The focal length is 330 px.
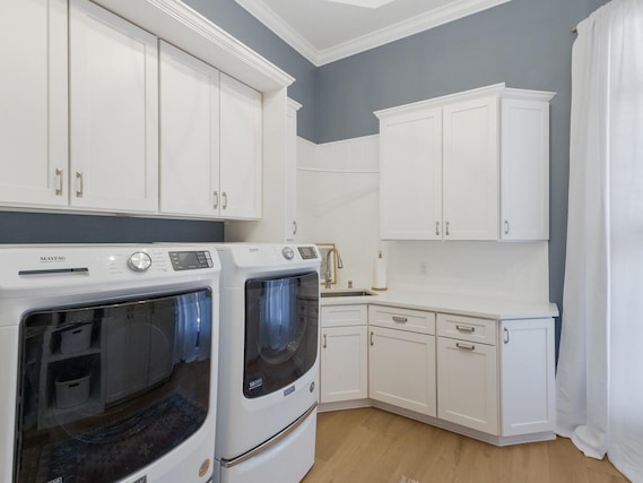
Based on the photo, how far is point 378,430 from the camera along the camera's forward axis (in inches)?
90.8

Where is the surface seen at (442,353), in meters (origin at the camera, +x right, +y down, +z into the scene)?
(0.84, 0.77, 2.24)

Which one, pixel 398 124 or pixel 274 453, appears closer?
pixel 274 453

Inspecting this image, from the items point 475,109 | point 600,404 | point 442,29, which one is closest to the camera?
point 600,404

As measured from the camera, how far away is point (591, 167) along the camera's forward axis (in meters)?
2.08

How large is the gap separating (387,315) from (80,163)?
2068mm

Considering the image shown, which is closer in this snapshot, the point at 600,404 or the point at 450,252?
the point at 600,404

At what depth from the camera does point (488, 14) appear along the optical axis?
8.79 feet

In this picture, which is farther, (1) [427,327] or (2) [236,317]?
(1) [427,327]

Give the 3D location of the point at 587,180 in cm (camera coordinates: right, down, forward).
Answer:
(172, -39, 209)

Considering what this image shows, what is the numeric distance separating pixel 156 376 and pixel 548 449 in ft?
7.84

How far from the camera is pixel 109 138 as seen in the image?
1.44 meters

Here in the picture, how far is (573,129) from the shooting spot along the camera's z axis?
224 centimetres

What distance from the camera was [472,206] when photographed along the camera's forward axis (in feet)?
7.96

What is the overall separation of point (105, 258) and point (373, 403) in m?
2.32

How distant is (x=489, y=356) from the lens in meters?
2.08

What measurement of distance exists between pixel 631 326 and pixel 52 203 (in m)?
2.91

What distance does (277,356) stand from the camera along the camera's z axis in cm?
154

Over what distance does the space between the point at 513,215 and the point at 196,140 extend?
2.18 meters

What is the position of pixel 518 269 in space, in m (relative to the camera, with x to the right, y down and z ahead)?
(1.53, 0.22, 2.52)

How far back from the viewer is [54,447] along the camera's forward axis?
2.81 feet

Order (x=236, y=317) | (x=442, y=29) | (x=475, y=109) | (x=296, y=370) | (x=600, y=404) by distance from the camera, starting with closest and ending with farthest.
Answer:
1. (x=236, y=317)
2. (x=296, y=370)
3. (x=600, y=404)
4. (x=475, y=109)
5. (x=442, y=29)

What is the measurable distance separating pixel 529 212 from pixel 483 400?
4.45ft
